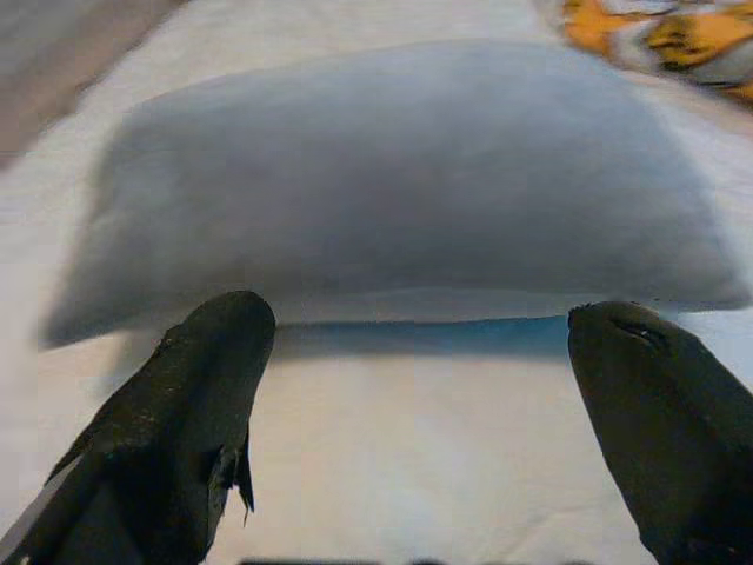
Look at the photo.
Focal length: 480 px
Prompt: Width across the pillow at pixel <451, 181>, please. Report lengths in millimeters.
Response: 169 mm

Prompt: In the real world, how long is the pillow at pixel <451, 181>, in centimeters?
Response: 34.6 cm

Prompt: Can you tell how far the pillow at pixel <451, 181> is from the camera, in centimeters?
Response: 25.3 cm

